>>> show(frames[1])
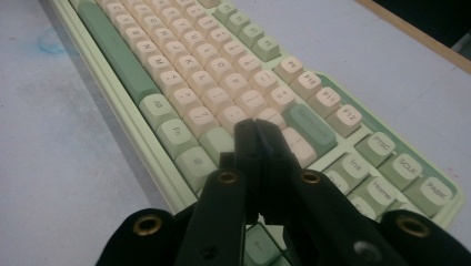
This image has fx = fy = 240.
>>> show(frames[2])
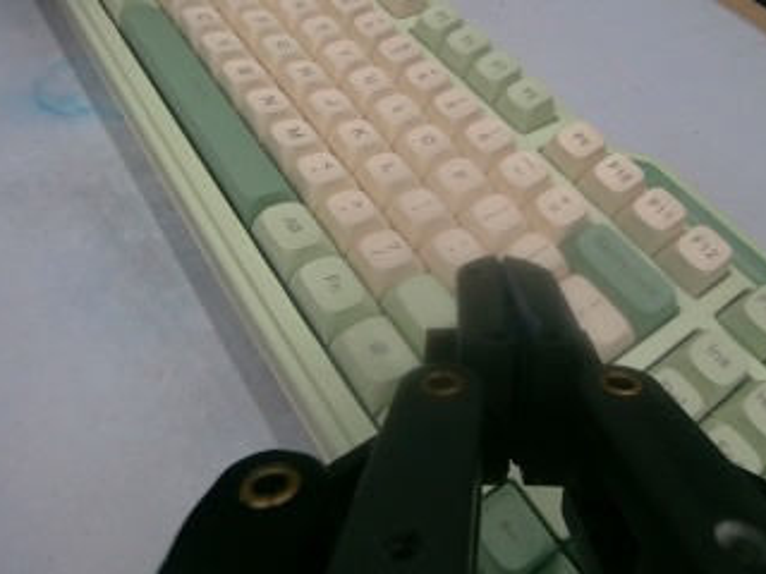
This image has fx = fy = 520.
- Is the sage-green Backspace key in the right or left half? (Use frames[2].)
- Right
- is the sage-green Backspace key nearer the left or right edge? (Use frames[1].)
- Right
